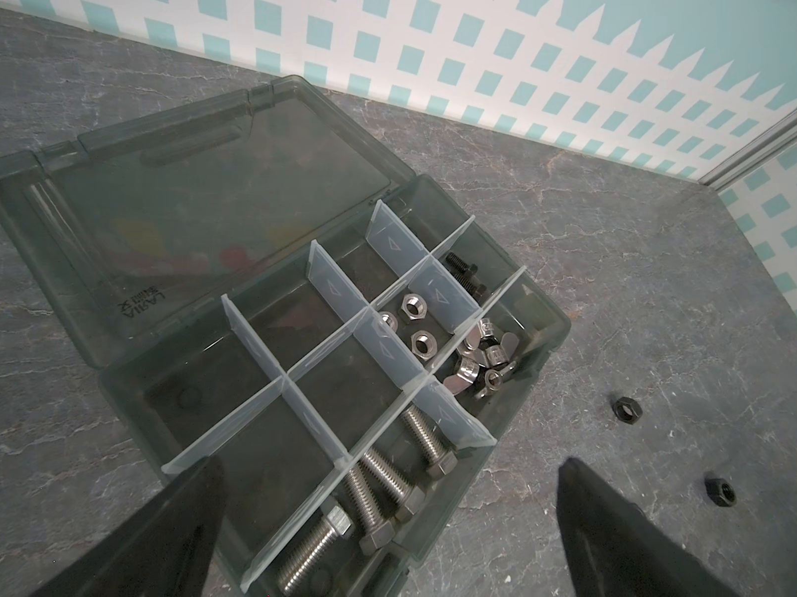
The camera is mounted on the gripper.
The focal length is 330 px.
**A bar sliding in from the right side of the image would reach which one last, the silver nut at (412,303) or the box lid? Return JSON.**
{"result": "the box lid"}

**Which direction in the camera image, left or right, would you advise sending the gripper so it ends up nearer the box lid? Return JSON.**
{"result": "left"}

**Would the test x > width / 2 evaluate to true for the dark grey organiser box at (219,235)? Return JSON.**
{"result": "no"}

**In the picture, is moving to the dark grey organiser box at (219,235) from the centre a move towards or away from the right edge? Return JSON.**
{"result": "away from"}

